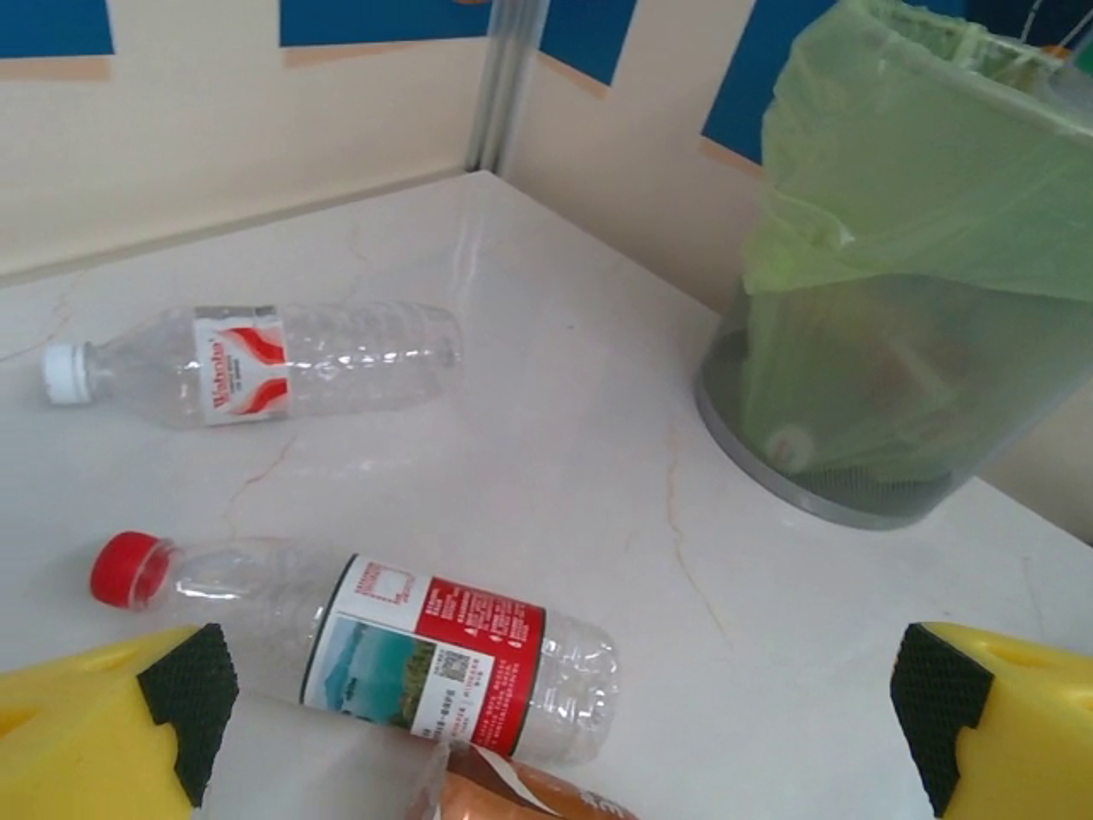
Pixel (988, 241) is 0.219 m above the work surface.
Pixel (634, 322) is 0.000 m above the work surface.
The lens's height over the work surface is 0.317 m.
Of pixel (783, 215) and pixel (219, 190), pixel (219, 190) is lower.
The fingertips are 0.231 m off the work surface.
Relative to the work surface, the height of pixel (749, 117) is 0.159 m.
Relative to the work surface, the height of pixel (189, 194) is 0.019 m.
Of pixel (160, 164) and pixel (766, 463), pixel (160, 164) is higher.
